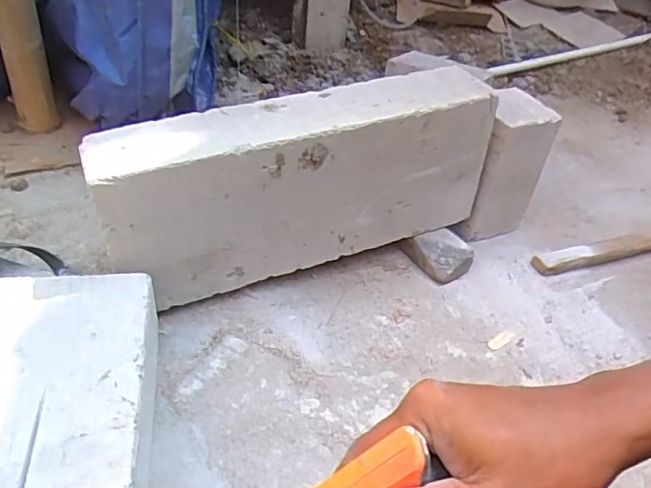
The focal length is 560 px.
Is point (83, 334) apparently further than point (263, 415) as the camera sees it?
No

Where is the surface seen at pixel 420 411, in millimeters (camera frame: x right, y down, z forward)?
(46, 82, 273)

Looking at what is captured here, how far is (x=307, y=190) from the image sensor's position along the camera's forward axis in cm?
66.3

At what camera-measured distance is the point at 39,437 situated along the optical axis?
17.79 inches

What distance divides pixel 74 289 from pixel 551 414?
0.484 metres

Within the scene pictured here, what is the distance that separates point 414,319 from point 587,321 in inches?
9.27

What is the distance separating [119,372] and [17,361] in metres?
0.090

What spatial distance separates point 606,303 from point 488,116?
0.313 m

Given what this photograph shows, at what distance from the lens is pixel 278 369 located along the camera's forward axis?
0.645 meters

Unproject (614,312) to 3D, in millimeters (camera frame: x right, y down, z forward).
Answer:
(396, 93, 772)

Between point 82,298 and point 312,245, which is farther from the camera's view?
point 312,245

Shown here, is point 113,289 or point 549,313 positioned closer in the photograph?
point 113,289

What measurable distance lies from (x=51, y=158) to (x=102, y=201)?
423mm

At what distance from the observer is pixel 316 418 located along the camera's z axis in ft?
1.982

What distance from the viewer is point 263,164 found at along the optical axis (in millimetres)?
616

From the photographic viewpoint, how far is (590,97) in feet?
4.428

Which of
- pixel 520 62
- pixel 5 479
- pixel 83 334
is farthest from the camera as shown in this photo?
pixel 520 62

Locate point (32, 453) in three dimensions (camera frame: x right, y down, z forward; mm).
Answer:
(-232, 166, 443)

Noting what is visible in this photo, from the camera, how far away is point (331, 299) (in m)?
0.746

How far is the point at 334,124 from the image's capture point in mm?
639

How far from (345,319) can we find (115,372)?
30.1 cm

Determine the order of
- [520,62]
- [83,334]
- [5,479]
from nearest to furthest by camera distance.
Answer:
[5,479]
[83,334]
[520,62]

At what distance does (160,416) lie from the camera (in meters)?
0.588
